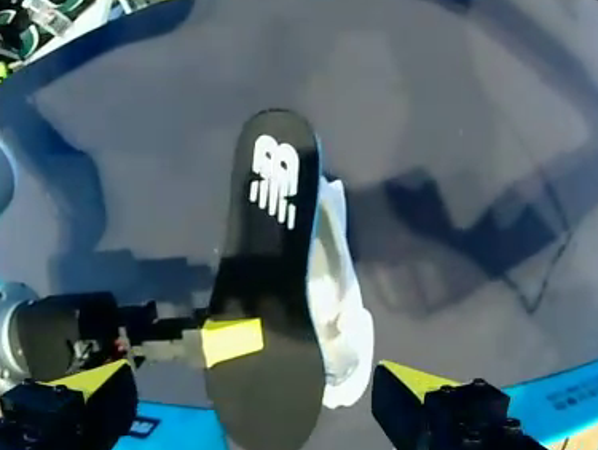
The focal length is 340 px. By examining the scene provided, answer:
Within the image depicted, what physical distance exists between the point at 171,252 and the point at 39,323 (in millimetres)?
259

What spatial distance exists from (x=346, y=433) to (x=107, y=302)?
15.25 inches

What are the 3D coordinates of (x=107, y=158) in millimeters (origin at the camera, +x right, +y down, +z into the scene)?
(-280, -102, 437)

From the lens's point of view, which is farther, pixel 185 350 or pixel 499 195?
pixel 499 195

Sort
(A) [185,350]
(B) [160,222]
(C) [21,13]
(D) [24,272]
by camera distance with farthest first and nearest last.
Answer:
(C) [21,13]
(D) [24,272]
(B) [160,222]
(A) [185,350]

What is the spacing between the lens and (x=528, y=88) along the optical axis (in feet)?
1.23

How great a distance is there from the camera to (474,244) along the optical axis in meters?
0.40

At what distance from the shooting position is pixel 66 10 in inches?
28.88

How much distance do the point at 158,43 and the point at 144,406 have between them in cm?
56.5

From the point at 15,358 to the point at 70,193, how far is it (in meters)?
0.35

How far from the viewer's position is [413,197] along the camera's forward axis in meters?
0.40

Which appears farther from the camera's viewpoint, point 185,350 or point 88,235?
point 88,235

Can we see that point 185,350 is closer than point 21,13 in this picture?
Yes

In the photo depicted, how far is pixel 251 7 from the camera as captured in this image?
0.41 m

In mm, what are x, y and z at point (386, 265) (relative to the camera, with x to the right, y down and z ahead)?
(109, 49, 407)

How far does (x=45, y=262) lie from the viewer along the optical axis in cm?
46.1

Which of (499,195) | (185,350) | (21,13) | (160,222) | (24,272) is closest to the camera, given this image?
(185,350)

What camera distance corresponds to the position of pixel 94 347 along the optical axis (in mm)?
171

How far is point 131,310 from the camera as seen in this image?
23.4cm

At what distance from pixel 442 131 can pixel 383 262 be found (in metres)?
0.18

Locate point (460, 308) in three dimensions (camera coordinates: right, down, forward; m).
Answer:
(0.215, 0.106, 0.400)

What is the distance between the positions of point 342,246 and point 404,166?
15.0cm

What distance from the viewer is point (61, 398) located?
0.06m
